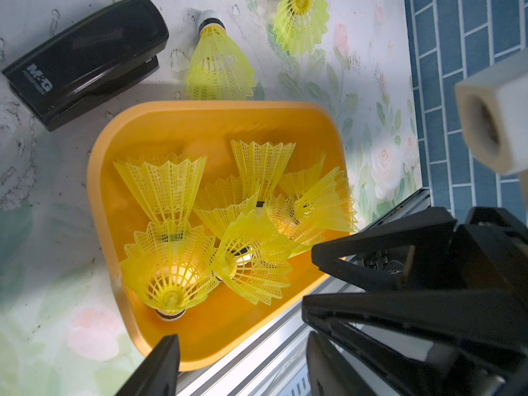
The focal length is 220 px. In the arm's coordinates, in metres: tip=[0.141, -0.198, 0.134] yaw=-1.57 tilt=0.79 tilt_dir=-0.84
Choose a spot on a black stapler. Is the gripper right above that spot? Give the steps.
Black stapler: pixel (88, 57)
Going straight down, the gripper lands at: (177, 289)
Error right in the image ~ -0.054 m
Error up in the image ~ 0.140 m
Image right, in the arm's axes = (cos(yaw), sin(yaw)) = (cos(-1.57), sin(-1.57)) = (0.001, -1.000)
Image up, in the arm's axes = (-sin(yaw), cos(yaw)) = (1.000, 0.001)
Move = error right * image right + error up * image up = -0.054 * (0.001, -1.000) + 0.140 * (1.000, 0.001) = (0.140, 0.054) m
Target = tip + move = (0.141, -0.198) + (0.140, 0.054) = (0.281, -0.144) m
Distance to move = sqrt(0.140**2 + 0.054**2) = 0.150 m
Lined up (within 0.02 m)? 0.150 >= 0.02, so no
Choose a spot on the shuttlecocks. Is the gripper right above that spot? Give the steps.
Shuttlecocks: pixel (169, 284)
Going straight down, the gripper lands at: (177, 289)
Error right in the image ~ -0.006 m
Error up in the image ~ 0.004 m
Image right, in the arm's axes = (cos(yaw), sin(yaw)) = (cos(-1.57), sin(-1.57)) = (0.001, -1.000)
Image up, in the arm's axes = (-sin(yaw), cos(yaw)) = (1.000, 0.001)
Move = error right * image right + error up * image up = -0.006 * (0.001, -1.000) + 0.004 * (1.000, 0.001) = (0.004, 0.006) m
Target = tip + move = (0.141, -0.198) + (0.004, 0.006) = (0.145, -0.192) m
Distance to move = sqrt(0.004**2 + 0.006**2) = 0.007 m
Lined up (within 0.02 m)? 0.007 < 0.02, so yes
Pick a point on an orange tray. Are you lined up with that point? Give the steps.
Orange tray: pixel (206, 110)
Going straight down, the gripper lands at: (177, 289)
Error right in the image ~ 0.011 m
Error up in the image ~ 0.116 m
Image right, in the arm's axes = (cos(yaw), sin(yaw)) = (cos(-1.57), sin(-1.57)) = (0.001, -1.000)
Image up, in the arm's axes = (-sin(yaw), cos(yaw)) = (1.000, 0.001)
Move = error right * image right + error up * image up = 0.011 * (0.001, -1.000) + 0.116 * (1.000, 0.001) = (0.116, -0.011) m
Target = tip + move = (0.141, -0.198) + (0.116, -0.011) = (0.257, -0.209) m
Distance to move = sqrt(0.116**2 + (-0.011)**2) = 0.117 m
Lined up (within 0.02 m)? 0.117 >= 0.02, so no
